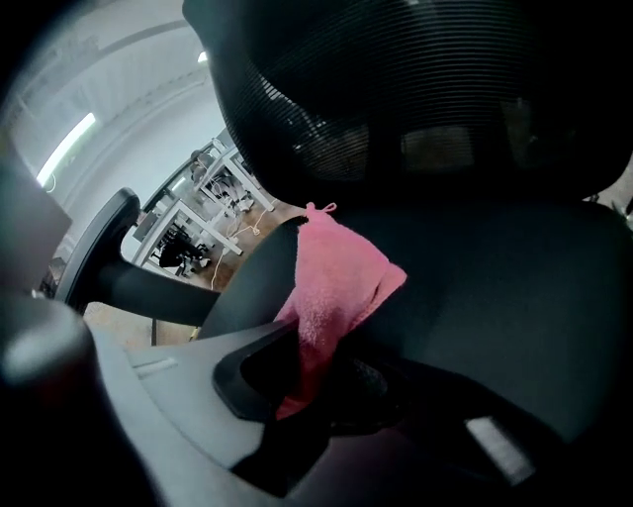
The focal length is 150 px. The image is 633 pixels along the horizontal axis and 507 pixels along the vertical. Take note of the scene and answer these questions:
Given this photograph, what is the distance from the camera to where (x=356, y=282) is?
0.10m

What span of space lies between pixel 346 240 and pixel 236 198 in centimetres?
232.7

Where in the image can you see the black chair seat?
(513,297)

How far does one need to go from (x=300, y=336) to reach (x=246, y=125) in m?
0.20

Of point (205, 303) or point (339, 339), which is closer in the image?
point (339, 339)

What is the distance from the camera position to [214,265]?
1513 mm

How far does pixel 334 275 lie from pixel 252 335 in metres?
0.06

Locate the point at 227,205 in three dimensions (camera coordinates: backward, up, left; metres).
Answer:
(-2.122, 0.719, 1.421)

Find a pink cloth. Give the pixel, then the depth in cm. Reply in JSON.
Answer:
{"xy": [331, 293], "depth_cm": 9.3}

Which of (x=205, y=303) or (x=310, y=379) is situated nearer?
(x=310, y=379)

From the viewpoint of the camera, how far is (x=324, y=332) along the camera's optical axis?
0.09 meters

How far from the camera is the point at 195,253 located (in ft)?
5.64

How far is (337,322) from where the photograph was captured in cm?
8.8

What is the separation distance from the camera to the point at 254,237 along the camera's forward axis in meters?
1.37

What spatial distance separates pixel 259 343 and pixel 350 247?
81 mm

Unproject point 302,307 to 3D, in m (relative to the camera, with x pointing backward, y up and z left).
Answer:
(-0.095, -0.038, 0.010)

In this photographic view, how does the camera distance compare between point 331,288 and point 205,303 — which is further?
point 205,303

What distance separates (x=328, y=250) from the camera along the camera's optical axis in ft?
0.34

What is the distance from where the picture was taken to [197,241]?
2.16 metres
